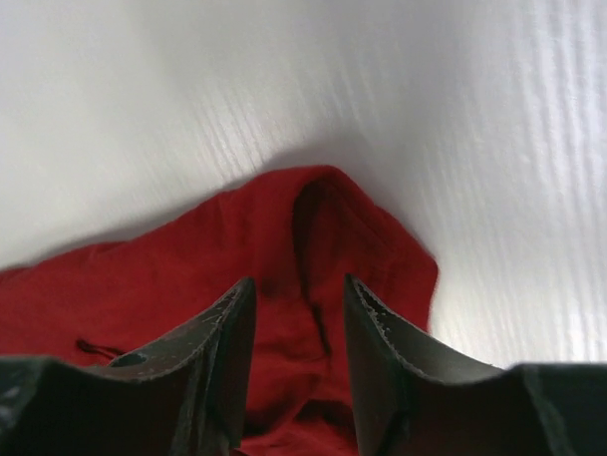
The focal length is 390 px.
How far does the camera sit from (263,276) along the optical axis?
159mm

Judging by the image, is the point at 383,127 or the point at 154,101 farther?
the point at 154,101

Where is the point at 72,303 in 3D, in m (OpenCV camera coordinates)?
(-0.128, 0.042, 0.216)

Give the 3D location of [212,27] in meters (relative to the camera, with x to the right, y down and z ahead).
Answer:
(-0.029, -0.065, 0.127)

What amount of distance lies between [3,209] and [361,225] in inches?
7.93

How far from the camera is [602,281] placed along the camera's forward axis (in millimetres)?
129

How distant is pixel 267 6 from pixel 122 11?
0.177 feet

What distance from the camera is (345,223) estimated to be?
0.144 metres

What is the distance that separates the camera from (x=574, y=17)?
9.6cm

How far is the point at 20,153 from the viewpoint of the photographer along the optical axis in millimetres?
188

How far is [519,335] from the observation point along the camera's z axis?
0.499ft

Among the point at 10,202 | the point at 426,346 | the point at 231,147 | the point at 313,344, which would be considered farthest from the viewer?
the point at 10,202

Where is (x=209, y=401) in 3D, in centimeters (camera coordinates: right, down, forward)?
(-1.8, 3.3, 7.3)

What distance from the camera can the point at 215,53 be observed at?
0.131 m

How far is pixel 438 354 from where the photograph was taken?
7.7cm

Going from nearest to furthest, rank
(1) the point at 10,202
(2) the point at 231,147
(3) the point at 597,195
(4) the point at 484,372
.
(4) the point at 484,372, (3) the point at 597,195, (2) the point at 231,147, (1) the point at 10,202

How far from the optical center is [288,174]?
0.455ft

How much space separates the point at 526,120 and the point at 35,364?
0.411 ft

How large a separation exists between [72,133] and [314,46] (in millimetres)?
117

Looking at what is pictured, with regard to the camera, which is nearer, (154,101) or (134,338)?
(154,101)

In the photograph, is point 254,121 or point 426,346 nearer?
point 426,346

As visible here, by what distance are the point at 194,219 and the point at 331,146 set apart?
0.066 meters

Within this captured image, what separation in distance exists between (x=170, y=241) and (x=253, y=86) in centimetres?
7.7
